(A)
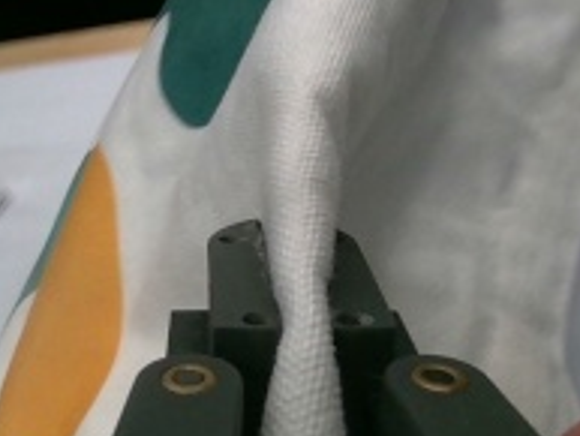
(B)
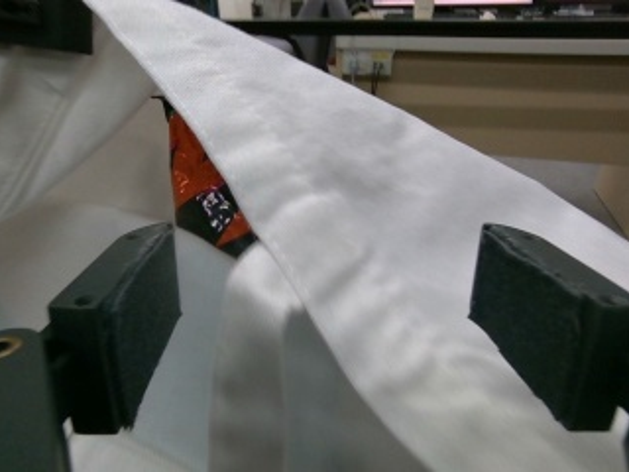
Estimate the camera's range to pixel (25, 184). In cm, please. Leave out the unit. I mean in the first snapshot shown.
42.2
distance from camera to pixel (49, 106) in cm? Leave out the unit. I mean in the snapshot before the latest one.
50.8
